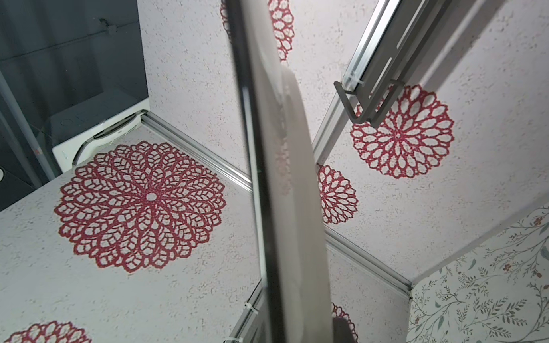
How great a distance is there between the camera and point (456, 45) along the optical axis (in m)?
0.409

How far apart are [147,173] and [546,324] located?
89.7 centimetres

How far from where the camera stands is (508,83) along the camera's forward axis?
0.395 m

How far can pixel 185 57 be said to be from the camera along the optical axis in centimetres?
70.4

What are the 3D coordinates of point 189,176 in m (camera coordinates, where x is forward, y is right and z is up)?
(0.835, -0.240, -0.015)

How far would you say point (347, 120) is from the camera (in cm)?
58.0

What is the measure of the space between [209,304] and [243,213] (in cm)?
24.8

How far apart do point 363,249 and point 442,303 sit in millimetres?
267

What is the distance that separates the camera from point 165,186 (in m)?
0.798

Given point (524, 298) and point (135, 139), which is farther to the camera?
point (135, 139)

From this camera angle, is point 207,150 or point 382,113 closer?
point 382,113

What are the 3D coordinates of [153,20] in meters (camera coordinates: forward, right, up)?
(0.685, -0.272, 0.326)

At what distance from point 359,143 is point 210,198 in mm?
451

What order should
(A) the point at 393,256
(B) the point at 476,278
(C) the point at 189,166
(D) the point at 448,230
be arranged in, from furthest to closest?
(C) the point at 189,166
(A) the point at 393,256
(D) the point at 448,230
(B) the point at 476,278

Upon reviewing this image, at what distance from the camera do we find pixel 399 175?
58.8cm

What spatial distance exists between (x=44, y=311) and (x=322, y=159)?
63.1 centimetres

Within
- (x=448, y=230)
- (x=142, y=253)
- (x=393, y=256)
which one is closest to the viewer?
(x=448, y=230)

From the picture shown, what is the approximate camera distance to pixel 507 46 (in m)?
0.374

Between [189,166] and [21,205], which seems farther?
[189,166]

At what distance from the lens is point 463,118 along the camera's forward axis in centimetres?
45.7

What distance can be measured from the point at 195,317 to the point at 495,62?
0.741m

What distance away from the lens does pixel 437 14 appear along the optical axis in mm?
318

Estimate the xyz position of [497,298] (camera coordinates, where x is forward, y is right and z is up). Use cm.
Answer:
(40.9, 38.9, -20.9)
